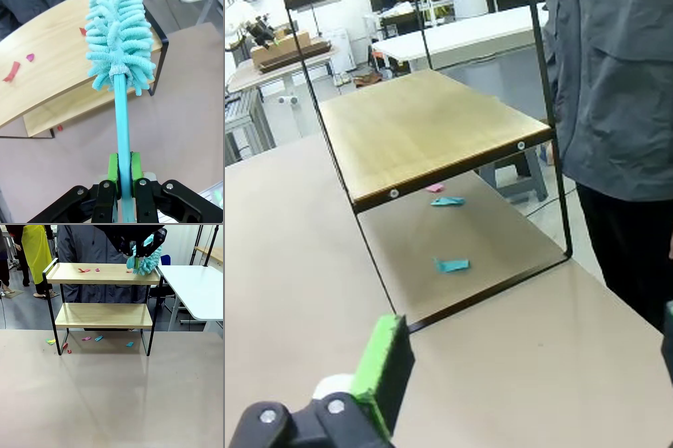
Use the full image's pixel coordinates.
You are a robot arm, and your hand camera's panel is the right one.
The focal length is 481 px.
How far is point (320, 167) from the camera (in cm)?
91.2
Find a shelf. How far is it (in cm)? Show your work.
Pixel: (430, 123)
Opposite edges: (334, 159), (497, 100)
Apparent span = √((497 − 334)² + (159 − 100)²) = 173 px
Real span ≈ 20.0 cm
Distance from the camera = focal length × real span ÷ apparent span = 481 × 20.0 ÷ 173 = 55.6 cm
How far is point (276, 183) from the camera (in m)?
0.88
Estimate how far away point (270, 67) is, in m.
2.11
